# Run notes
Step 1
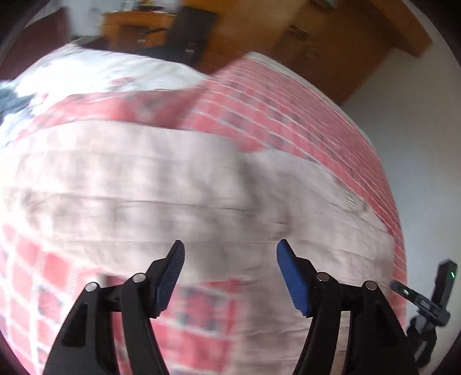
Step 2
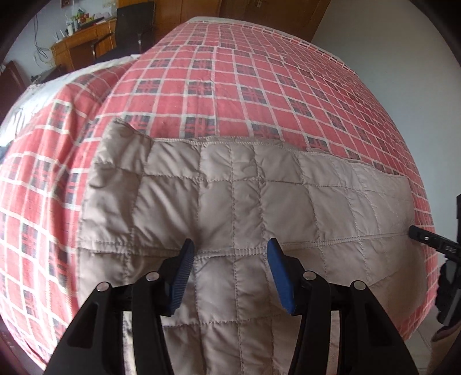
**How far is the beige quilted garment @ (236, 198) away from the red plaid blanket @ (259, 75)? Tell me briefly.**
Roughly 31 cm in a straight line.

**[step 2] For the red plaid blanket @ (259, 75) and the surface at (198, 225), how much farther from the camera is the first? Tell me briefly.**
18 cm.

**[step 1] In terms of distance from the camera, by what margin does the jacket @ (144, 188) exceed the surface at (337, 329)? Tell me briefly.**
Around 13 cm deeper.

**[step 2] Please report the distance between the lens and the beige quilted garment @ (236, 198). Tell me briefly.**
It's about 15 cm away.

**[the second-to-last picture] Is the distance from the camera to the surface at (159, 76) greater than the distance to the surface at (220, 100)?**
Yep.

